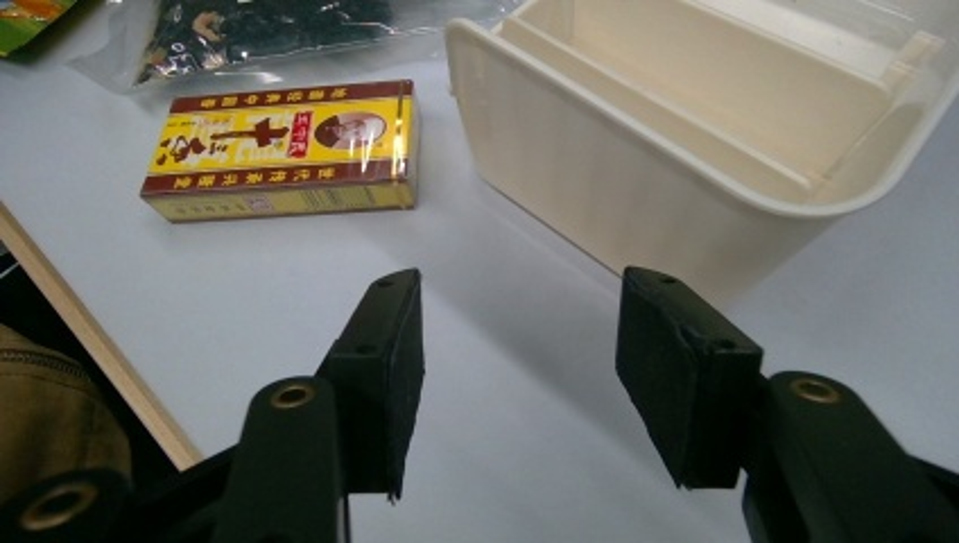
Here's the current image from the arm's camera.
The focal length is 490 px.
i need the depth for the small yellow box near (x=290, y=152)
The camera is 21.8 cm from the small yellow box near (x=290, y=152).
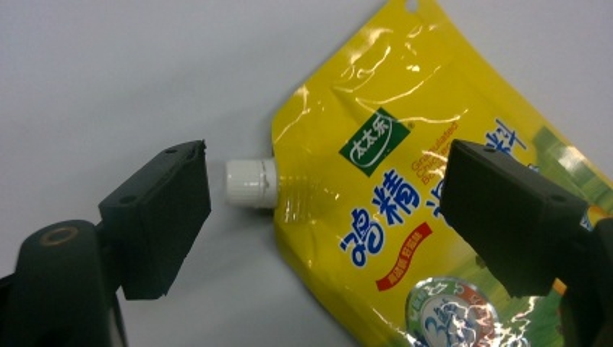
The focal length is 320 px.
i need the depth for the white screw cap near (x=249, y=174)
The camera is 13.0 cm from the white screw cap near (x=249, y=174).
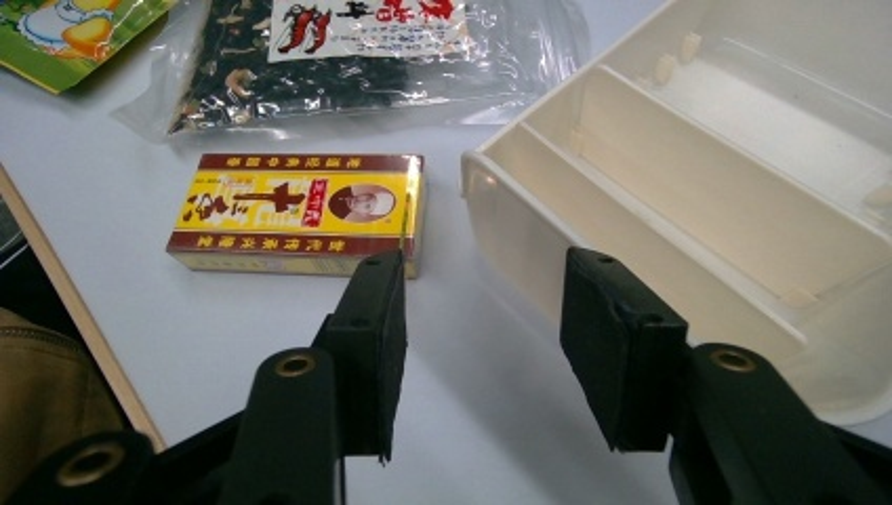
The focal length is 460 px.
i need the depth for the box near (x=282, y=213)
The camera is 22.1 cm from the box near (x=282, y=213).
